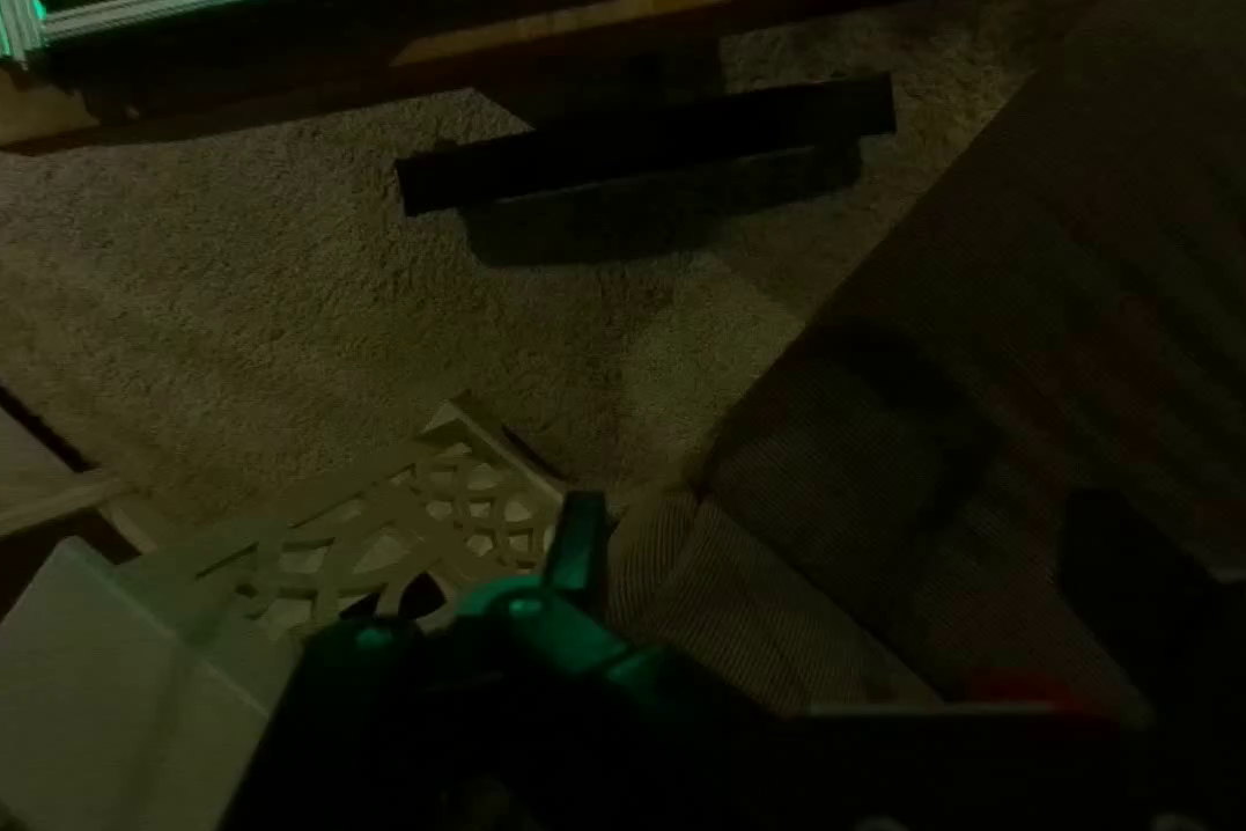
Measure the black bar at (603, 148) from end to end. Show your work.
Real size ~ 61.2 cm
Edge pixels: (399, 183), (891, 99)
Size in the image = sqrt((891 - 399)**2 + (183 - 99)**2) = 499 px
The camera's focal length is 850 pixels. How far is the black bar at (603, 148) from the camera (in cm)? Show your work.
Distance from the camera = focal length * real size / size in the image = 850 * 61.2 / 499 = 104.2 cm
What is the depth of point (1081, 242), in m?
0.750
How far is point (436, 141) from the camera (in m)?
1.160
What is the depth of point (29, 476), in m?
1.194
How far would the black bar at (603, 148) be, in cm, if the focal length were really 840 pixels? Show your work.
Distance from the camera = focal length * real size / size in the image = 840 * 61.2 / 499 = 103.0 cm
